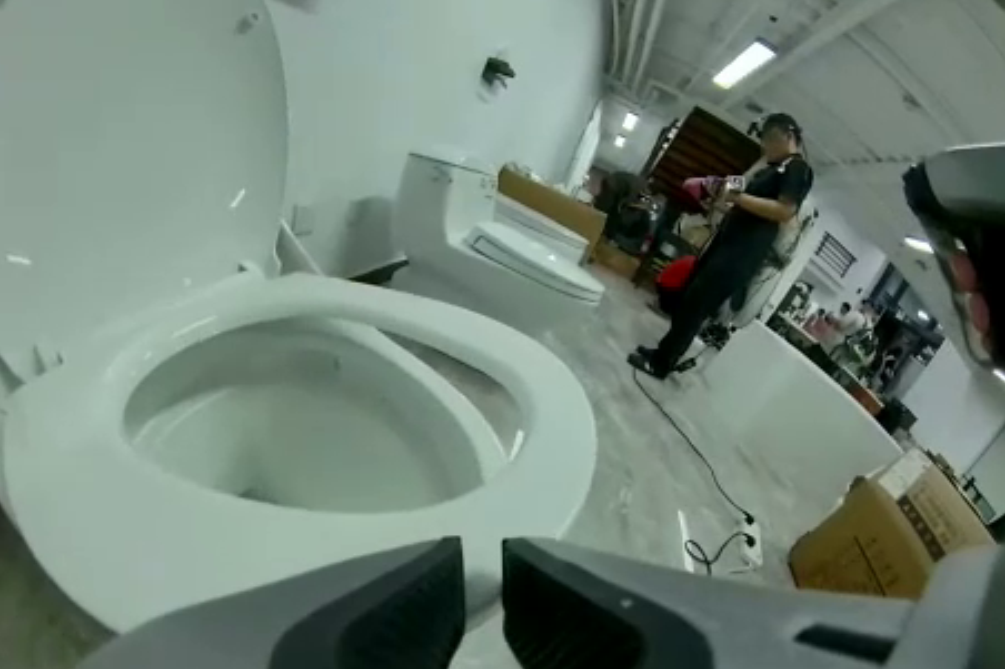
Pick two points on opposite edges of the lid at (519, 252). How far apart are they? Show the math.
Actual span ≈ 42.4 cm
Endpoints: (473, 229), (601, 293)
Span in pixels = √((601 − 473)² + (293 − 229)²) = 143 px
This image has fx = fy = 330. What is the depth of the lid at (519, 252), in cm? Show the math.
Distance = focal length × actual span / span in pixels = 330 × 42.4 / 143 = 97.8 cm
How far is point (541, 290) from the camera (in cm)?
93.2
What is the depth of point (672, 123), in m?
3.820
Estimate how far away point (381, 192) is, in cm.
107.3
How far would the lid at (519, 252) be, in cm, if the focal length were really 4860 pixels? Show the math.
Distance = focal length × actual span / span in pixels = 4860 × 42.4 / 143 = 1441.0 cm
